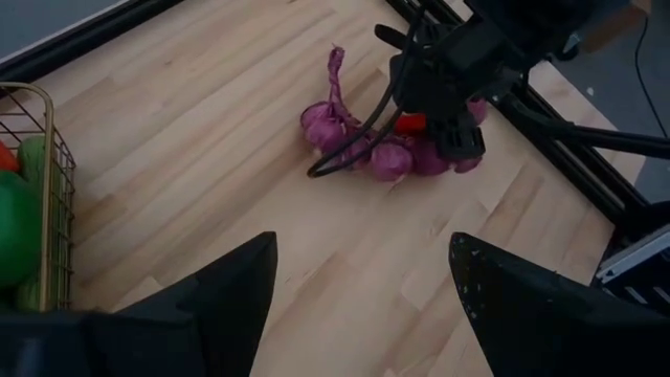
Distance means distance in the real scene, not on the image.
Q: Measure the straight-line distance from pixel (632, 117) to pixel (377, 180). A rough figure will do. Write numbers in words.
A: Two hundred forty-nine centimetres
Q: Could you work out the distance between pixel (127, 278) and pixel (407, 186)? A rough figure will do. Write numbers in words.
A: Thirty-six centimetres
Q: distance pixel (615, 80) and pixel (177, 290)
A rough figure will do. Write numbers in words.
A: Two hundred eighty-nine centimetres
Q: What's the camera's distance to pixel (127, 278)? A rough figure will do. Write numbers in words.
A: Thirty-five centimetres
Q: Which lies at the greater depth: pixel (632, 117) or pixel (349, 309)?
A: Pixel (632, 117)
